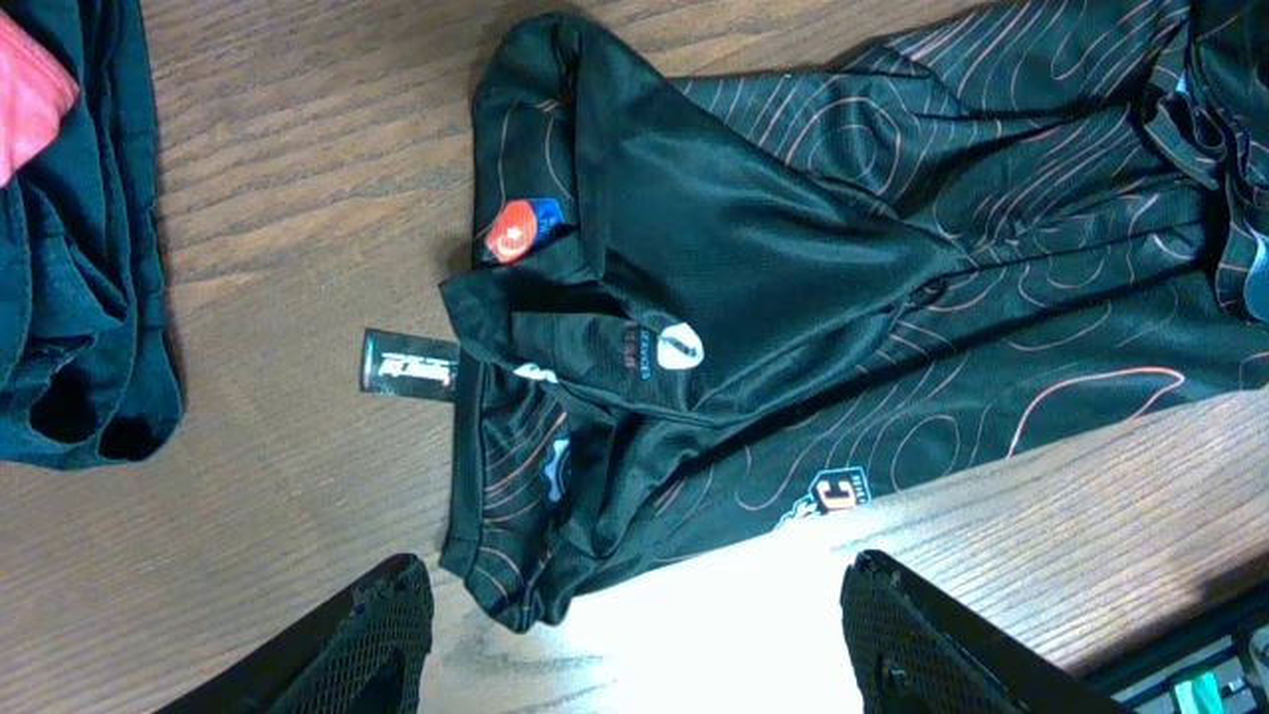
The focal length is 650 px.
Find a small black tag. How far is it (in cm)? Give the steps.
Pixel: (407, 363)
Edge pixels: (361, 360), (457, 370)
Apparent size = sqrt((457 - 361)^2 + (370 - 360)^2) = 97 px
Real size: about 4.7 cm
Depth = focal length * real size / apparent size = 650 * 4.7 / 97 = 31.5 cm
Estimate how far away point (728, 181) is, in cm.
30.6
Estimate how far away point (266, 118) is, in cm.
29.9
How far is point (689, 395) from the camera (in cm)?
31.1
